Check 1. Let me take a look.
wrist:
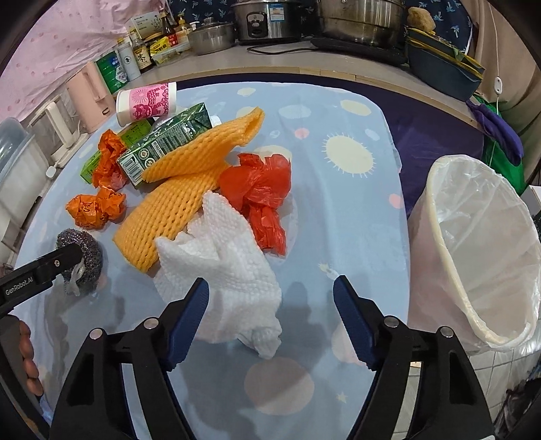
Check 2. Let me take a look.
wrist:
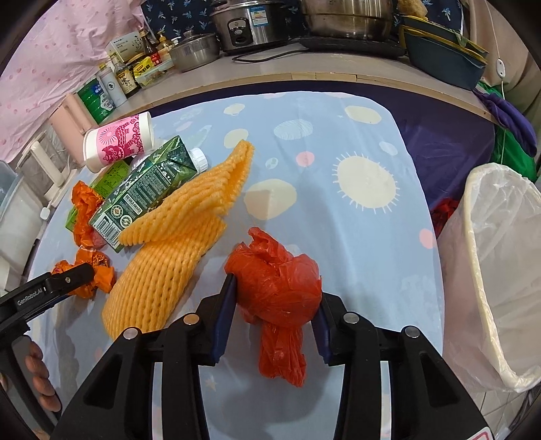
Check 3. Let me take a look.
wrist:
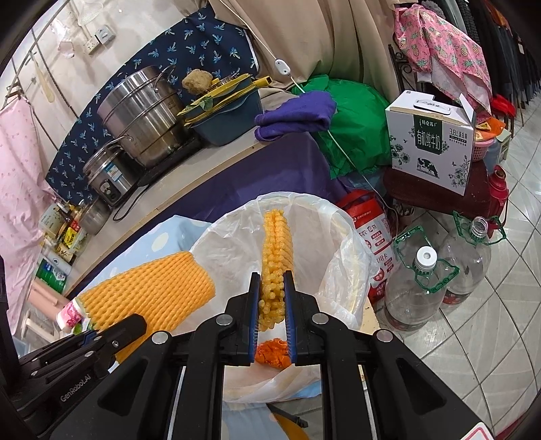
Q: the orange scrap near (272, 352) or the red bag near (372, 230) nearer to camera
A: the orange scrap
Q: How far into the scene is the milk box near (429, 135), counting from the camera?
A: 40.0 centimeters
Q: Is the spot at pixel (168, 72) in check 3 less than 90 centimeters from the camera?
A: yep
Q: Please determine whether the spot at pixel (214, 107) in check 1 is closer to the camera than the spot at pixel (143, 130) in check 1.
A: nope
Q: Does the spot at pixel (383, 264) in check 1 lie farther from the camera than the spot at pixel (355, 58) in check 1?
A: nope
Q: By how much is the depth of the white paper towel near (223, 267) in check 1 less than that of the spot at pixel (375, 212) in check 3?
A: 59.2 centimeters
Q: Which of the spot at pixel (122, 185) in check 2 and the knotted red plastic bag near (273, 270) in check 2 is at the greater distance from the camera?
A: the spot at pixel (122, 185) in check 2
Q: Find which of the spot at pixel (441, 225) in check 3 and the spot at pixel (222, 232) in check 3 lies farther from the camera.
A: the spot at pixel (441, 225) in check 3
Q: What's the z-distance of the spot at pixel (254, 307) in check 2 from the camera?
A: 9.7 centimeters
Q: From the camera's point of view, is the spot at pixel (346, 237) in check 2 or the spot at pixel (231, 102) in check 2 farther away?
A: the spot at pixel (231, 102) in check 2
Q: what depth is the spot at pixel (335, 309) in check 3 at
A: 15.1 centimeters
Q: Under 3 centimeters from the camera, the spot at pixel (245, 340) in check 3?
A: nope
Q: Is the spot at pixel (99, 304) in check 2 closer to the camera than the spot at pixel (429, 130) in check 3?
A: yep
